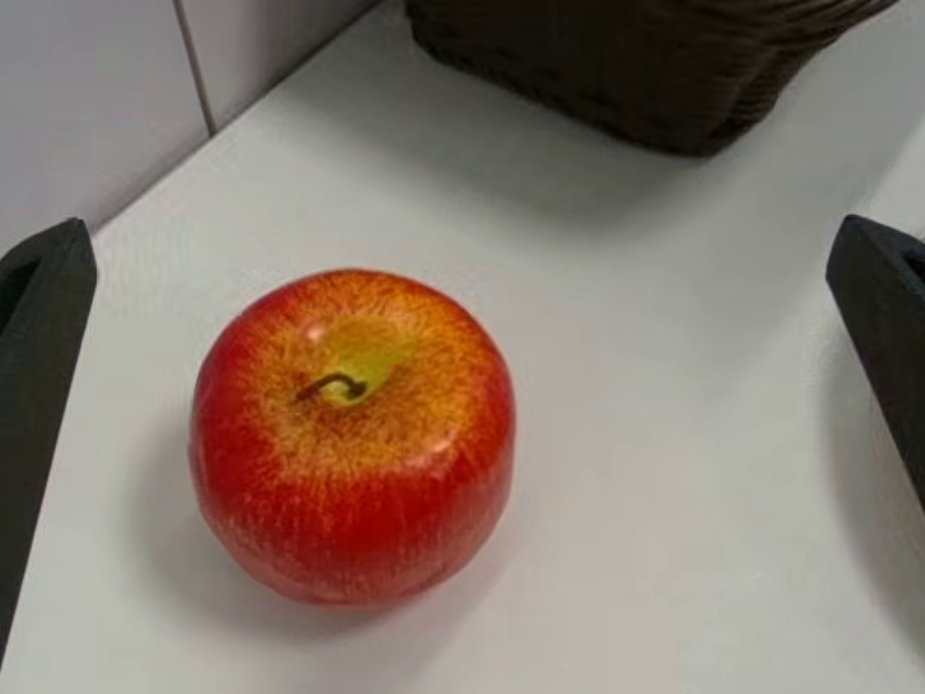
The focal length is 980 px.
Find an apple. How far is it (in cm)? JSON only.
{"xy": [352, 436], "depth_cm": 22.1}
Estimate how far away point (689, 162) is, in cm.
35.5
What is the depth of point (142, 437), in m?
0.303
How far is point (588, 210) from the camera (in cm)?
34.6
